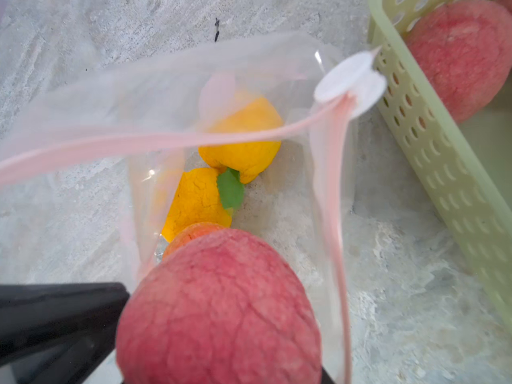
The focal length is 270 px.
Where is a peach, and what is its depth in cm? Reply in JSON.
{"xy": [463, 39], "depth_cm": 15.1}
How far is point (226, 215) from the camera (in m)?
0.21
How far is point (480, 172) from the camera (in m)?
0.12
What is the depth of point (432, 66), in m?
0.16
